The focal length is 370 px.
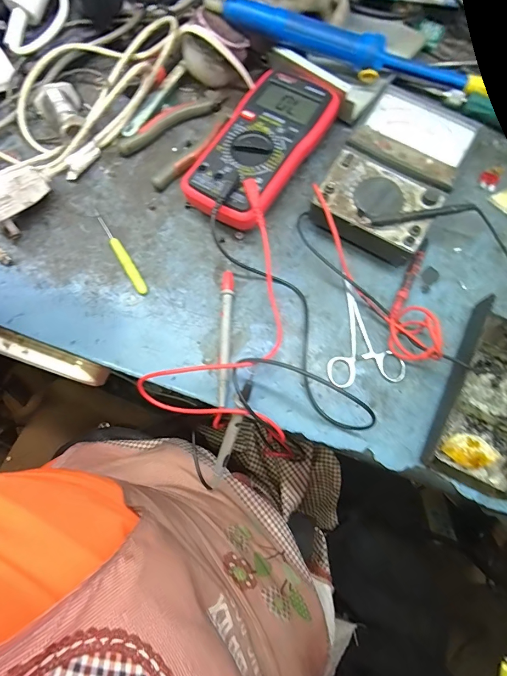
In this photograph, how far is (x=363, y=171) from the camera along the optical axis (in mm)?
358

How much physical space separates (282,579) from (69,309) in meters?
0.320

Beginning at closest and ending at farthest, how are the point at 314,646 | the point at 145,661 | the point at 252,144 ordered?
the point at 145,661
the point at 314,646
the point at 252,144

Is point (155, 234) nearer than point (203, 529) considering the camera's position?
No

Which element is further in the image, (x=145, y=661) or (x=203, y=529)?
(x=203, y=529)

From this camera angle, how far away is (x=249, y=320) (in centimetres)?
35.5

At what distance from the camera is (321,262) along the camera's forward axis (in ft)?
1.221

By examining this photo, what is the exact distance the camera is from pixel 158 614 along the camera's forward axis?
0.198 meters

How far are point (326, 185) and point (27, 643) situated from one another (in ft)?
1.216

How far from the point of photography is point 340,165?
0.359 metres

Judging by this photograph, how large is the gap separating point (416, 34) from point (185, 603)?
1.955 feet

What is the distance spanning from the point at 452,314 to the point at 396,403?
0.347 ft

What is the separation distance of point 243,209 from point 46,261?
207 millimetres

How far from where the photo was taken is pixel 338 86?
38.7 cm

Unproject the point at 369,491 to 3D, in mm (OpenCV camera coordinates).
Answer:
(142, 190, 454)

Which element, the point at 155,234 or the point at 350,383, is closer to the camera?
the point at 350,383

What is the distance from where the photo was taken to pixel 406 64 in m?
0.413

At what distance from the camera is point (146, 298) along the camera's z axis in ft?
1.188

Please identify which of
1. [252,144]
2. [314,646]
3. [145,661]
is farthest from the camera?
[252,144]

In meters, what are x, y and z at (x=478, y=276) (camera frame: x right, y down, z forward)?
(0.225, -0.062, 0.368)

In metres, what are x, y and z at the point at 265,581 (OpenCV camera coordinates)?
(0.010, 0.204, 0.308)

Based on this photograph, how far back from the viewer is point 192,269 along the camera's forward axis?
1.220 feet

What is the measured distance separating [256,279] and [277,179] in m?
0.099
